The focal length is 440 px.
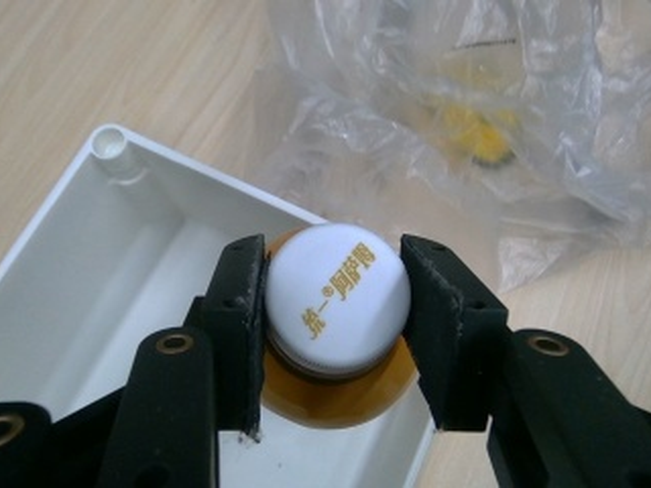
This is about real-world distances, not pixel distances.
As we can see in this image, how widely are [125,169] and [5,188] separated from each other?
0.437ft

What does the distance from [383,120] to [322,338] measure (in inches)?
5.19

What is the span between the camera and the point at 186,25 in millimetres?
324

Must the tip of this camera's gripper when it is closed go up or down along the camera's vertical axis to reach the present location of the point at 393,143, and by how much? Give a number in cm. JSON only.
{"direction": "up", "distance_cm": 5.2}

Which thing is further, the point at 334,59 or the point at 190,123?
the point at 190,123

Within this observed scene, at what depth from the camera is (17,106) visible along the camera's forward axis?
301mm

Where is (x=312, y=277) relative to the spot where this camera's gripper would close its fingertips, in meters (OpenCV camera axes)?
(-0.005, -0.001, -0.022)

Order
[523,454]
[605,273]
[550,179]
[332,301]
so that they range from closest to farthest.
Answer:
[523,454], [332,301], [550,179], [605,273]

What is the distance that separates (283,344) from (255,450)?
18.0 centimetres

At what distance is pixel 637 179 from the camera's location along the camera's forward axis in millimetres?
219

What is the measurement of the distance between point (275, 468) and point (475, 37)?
237 mm

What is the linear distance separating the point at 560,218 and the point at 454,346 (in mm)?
206

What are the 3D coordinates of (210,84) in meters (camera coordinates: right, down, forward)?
(-0.082, -0.114, 0.309)

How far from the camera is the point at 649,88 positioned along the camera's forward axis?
220 mm

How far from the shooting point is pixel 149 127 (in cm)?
29.9

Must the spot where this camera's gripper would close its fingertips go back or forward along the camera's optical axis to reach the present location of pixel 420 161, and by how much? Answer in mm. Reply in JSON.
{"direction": "forward", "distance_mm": 94}

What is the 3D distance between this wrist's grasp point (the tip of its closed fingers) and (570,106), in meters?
0.145

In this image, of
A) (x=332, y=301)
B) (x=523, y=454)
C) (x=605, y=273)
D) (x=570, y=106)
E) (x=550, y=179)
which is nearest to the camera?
(x=523, y=454)

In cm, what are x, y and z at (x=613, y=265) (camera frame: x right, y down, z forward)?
(17.5, 1.3, 28.0)

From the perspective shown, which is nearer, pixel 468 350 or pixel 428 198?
pixel 468 350

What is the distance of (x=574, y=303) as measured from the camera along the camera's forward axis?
10.67 inches

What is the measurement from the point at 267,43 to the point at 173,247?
166 mm

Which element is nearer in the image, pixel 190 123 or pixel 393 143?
pixel 393 143

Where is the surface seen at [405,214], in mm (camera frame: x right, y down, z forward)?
(50, -19, 283)

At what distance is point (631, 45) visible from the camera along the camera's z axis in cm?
32.2

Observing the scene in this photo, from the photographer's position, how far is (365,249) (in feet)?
0.311

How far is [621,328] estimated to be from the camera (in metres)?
0.268
